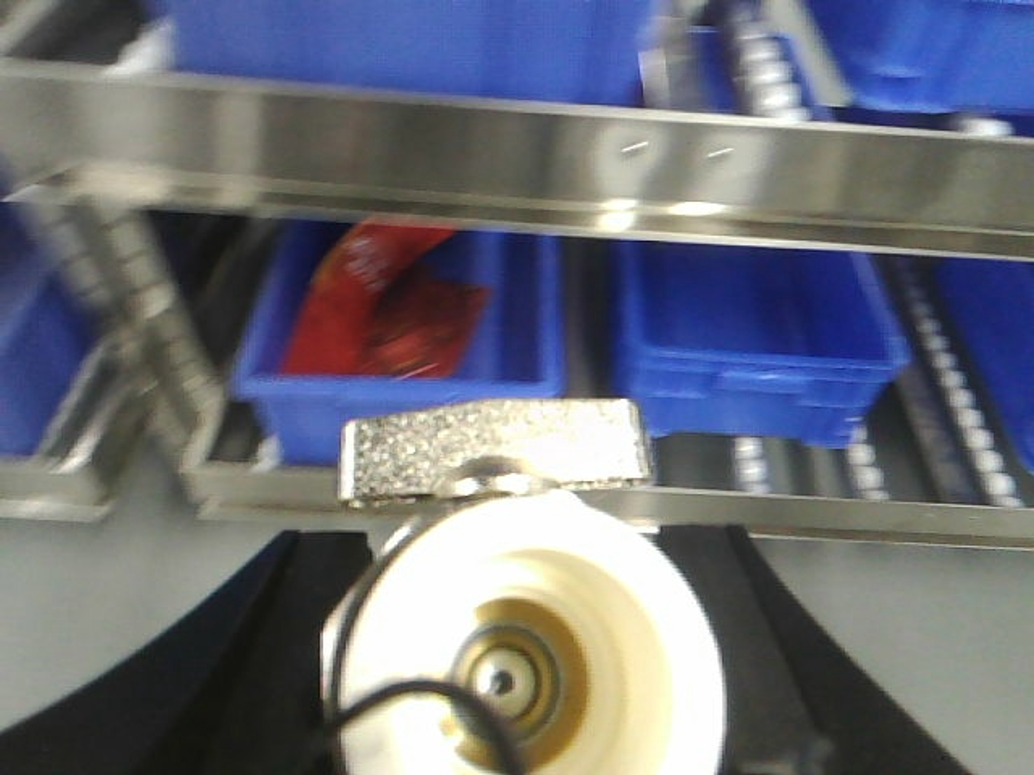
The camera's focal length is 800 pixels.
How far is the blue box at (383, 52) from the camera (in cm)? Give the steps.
Actual size ≈ 30.8 cm
Opposite edges: (176, 52), (637, 52)
Size in pixels = 637 − 176 = 461 px
Depth = focal length × actual size / size in pixels = 800 × 30.8 / 461 = 53.4 cm
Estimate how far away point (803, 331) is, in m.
1.04
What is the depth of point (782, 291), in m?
1.09
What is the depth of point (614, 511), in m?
1.01
